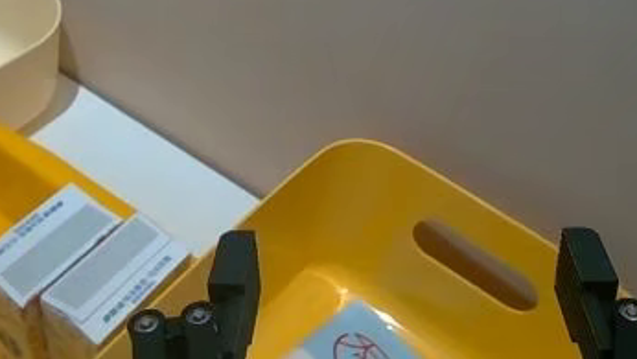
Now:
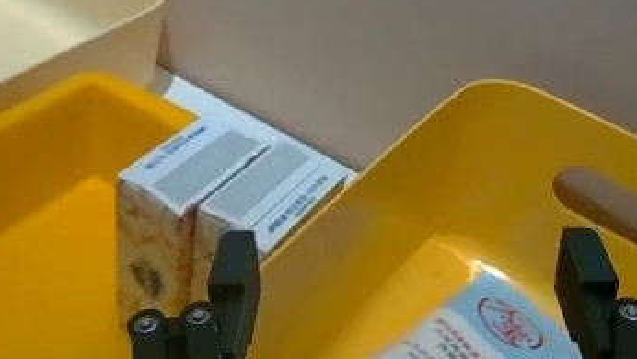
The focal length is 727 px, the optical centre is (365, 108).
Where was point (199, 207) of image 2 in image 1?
[41, 296]
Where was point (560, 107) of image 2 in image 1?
[415, 170]
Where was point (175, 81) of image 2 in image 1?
[80, 94]
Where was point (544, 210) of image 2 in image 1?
[406, 254]
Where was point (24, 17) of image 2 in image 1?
out of view
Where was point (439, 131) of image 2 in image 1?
[294, 195]
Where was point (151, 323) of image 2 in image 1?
on the gripper
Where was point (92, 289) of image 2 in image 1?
out of view
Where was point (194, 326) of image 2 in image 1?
on the gripper
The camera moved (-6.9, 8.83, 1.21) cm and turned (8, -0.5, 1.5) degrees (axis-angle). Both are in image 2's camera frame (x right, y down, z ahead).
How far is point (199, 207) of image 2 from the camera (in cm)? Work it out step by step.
Same point in image 1: (41, 296)
Lens distortion: small
With the camera's turn undone = (41, 296) rotated by (-8, 0.5, -1.5) degrees = (40, 417)
Shift in y = 417 − 207 = 210 px
Pixels from centre = 417 − 108 = 309 px
Depth = (focal length × move down − pixels from centre × move ahead) ÷ shift = (727 × 8.83 − 309 × 1.21) ÷ 210 = (6419.41 − 373.89) ÷ 210 = 6045.52 ÷ 210 = 28.8 cm
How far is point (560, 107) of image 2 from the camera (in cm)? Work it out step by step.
Same point in image 1: (415, 170)
Lens distortion: small
With the camera's turn undone = (415, 170) rotated by (-8, 0.5, -1.5) degrees = (426, 273)
Shift in y = 273 − 107 = 166 px
Pixels from centre = 273 − 108 = 165 px
Depth = (focal length × move down − pixels from centre × move ahead) ÷ shift = (727 × 8.83 − 165 × 1.21) ÷ 166 = (6419.41 − 199.65) ÷ 166 = 6219.76 ÷ 166 = 37.5 cm
